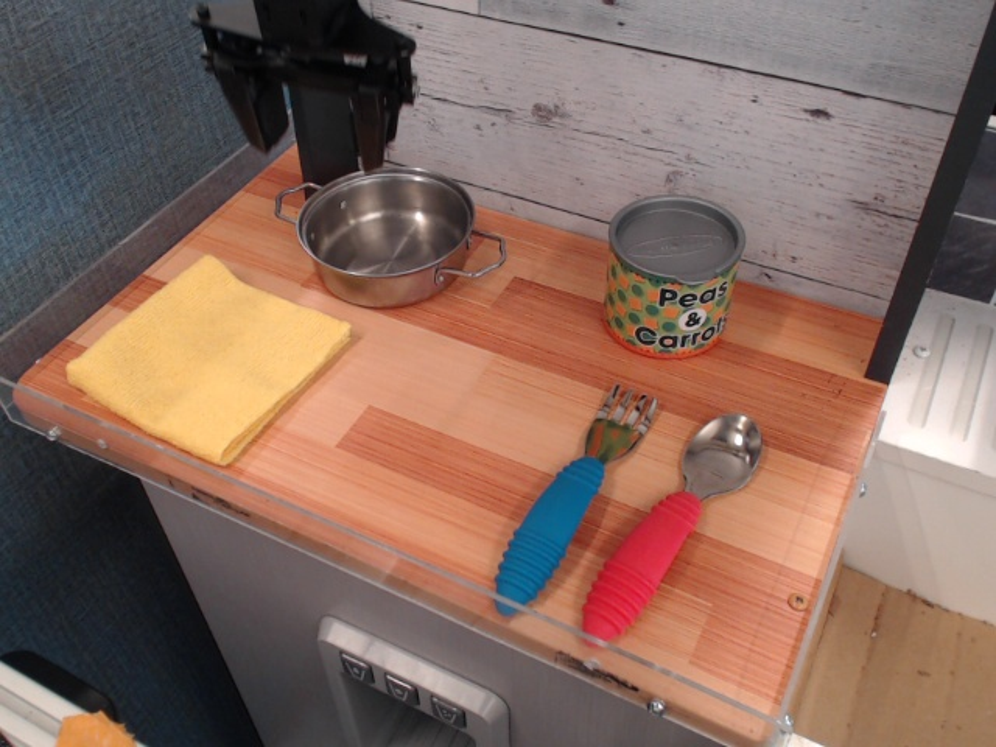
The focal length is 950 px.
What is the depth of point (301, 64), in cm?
42.7
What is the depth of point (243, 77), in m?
0.424
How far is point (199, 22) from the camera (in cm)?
41.7
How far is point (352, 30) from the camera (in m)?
0.412
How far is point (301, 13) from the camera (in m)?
0.391
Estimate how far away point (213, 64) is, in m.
0.435
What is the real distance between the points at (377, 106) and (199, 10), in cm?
9.1
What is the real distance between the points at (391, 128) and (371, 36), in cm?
5.6
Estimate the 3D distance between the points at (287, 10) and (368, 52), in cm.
3.6
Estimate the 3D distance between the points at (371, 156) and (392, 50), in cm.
5.7
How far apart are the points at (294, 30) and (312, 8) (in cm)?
1.4
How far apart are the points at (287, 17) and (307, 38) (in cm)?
1.1
